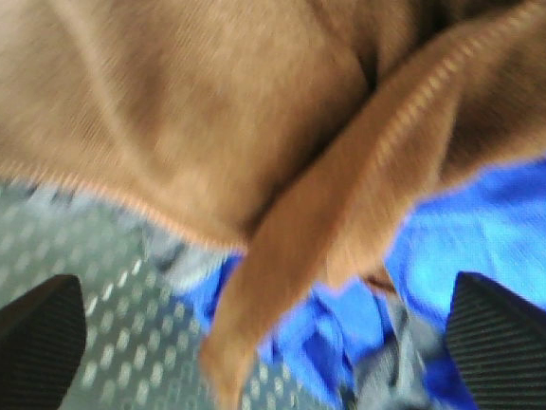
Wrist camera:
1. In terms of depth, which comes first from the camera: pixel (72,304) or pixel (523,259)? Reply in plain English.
Pixel (72,304) is in front.
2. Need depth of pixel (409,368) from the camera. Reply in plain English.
The camera is 0.220 m from pixel (409,368).
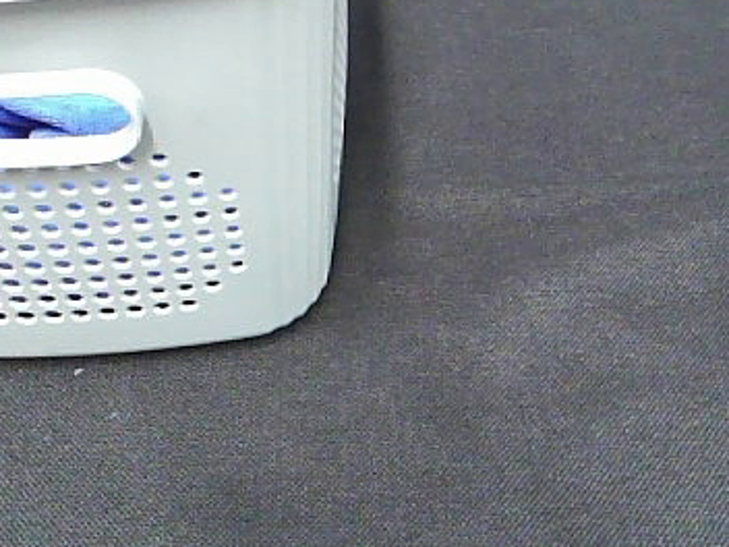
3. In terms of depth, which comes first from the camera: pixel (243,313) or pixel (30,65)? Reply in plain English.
Pixel (30,65) is in front.
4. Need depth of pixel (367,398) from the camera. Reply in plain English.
The camera is 0.407 m from pixel (367,398).
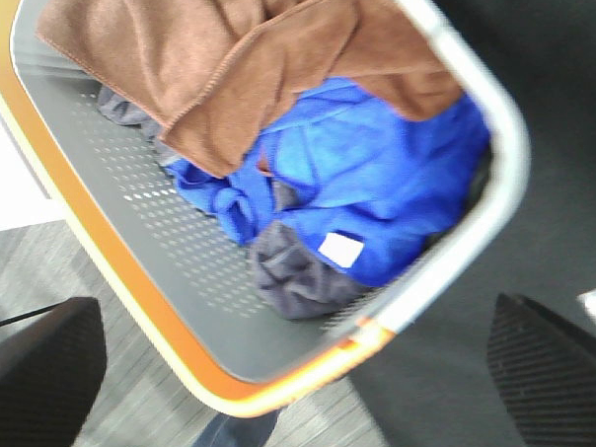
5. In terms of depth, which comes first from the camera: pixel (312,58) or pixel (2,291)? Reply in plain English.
Pixel (312,58) is in front.
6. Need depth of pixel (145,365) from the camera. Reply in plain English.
The camera is 1.840 m from pixel (145,365).
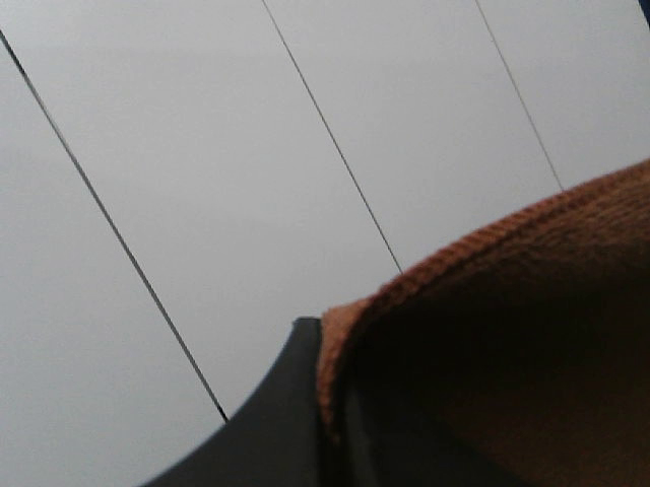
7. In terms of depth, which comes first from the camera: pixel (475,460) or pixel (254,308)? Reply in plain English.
Pixel (475,460) is in front.
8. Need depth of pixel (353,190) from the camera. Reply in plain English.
The camera is 0.672 m from pixel (353,190).
